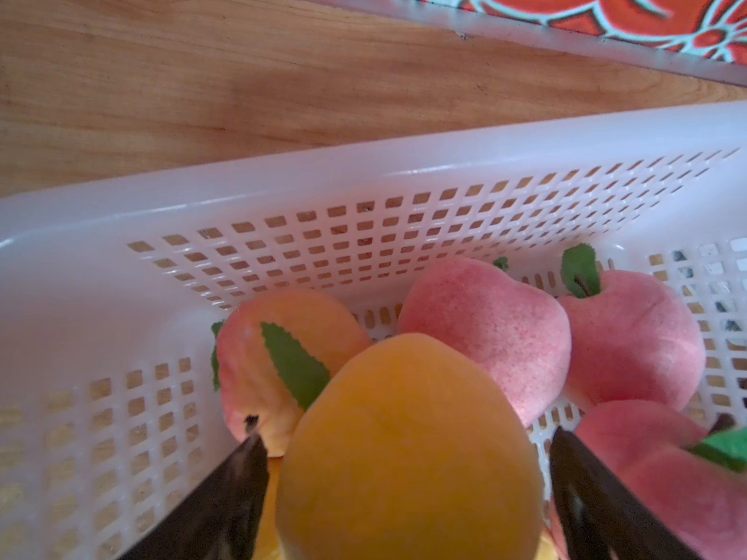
### What direction should the gripper shift laterally to get closer to the basket @ column 79, row 227?
[A] left
[B] right
A

### In terms of the image's left and right, which way does the basket @ column 79, row 227 go to reach the yellow peach @ column 410, row 463?
[A] right
[B] left
A

### Image-space vertical direction needed to move the yellow peach @ column 410, row 463 onto the basket @ column 79, row 227: up or down?
[A] down
[B] up
B

### Is a 4.6 cm forward movement of the gripper going to overshoot the basket @ column 79, row 227 with the fingertips?
[A] Yes
[B] No
A

